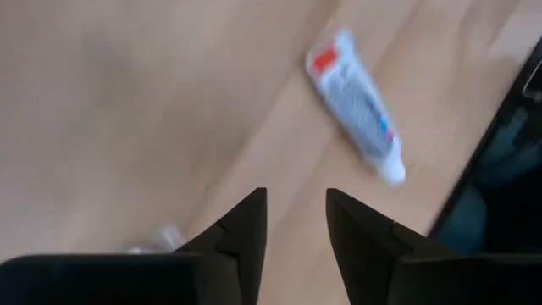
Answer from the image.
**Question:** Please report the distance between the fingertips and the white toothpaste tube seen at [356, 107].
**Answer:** 79 mm

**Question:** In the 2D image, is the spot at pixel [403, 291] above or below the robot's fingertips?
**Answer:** below

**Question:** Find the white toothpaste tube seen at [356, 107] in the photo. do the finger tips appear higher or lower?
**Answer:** lower

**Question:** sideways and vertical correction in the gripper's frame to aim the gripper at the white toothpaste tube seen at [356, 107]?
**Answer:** right by 38 mm, then up by 27 mm

